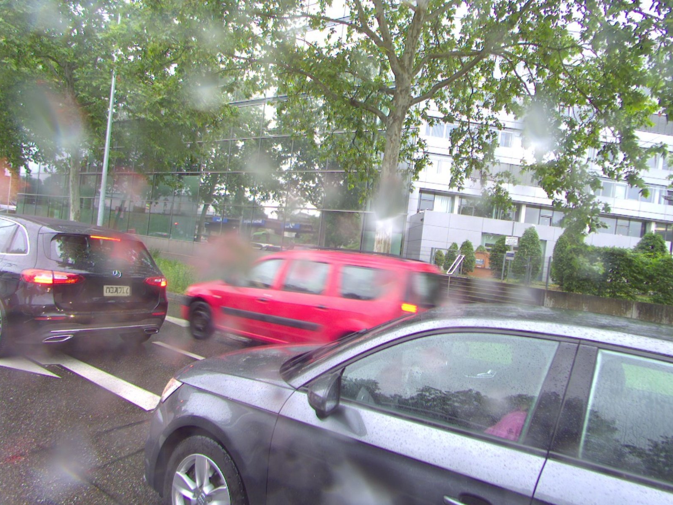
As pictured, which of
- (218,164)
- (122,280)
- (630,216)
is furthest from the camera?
(630,216)

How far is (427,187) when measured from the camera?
43.4 m

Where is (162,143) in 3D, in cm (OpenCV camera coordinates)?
(-696, -422, 1716)

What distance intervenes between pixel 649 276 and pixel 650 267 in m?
0.47

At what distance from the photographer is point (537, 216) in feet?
150

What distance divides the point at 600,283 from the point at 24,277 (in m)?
16.7

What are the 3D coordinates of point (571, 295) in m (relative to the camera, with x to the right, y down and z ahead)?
(8.91, 1.56, 15.30)

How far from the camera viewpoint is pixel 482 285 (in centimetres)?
1818

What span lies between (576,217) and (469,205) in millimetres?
40170

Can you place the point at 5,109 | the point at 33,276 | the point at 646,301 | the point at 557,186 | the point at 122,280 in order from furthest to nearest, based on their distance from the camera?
the point at 5,109 > the point at 646,301 > the point at 557,186 > the point at 122,280 > the point at 33,276

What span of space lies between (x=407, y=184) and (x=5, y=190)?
72000 millimetres

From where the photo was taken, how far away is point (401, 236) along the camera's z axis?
19222 mm

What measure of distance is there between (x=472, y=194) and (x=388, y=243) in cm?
3673

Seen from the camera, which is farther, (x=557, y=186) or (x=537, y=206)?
(x=537, y=206)

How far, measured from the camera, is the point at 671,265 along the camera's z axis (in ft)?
46.0

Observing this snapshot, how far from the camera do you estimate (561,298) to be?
15.5m

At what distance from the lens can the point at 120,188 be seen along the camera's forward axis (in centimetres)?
4773

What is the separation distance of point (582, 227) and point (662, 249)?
1160 cm

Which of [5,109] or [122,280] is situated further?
[5,109]

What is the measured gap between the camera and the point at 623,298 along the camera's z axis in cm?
1460

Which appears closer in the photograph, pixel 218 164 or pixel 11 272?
pixel 11 272

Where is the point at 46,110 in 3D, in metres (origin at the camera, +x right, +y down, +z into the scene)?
(-11.52, -5.41, 17.20)

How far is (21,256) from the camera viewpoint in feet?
15.1
